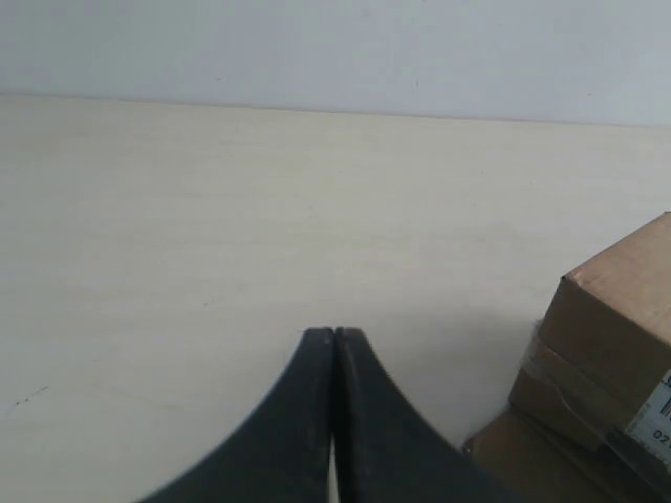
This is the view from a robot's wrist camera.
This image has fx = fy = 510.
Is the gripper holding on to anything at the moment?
Nothing that can be seen
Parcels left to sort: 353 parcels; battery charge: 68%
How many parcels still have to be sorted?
There are 353 parcels left to sort.
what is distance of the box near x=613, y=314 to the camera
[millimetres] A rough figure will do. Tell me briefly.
I'd say 251mm.
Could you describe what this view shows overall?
A pale, light wood-like surface fills most of the view, with a plain bluish-grey wall behind it. Brown cardboard boxes sit at the lower right, and a dark, pointed shape rises from the bottom centre.
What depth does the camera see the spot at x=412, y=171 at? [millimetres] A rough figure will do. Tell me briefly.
It's about 578mm away.
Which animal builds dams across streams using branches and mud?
The beaver
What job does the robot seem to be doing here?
Possibly handling cardboard boxes
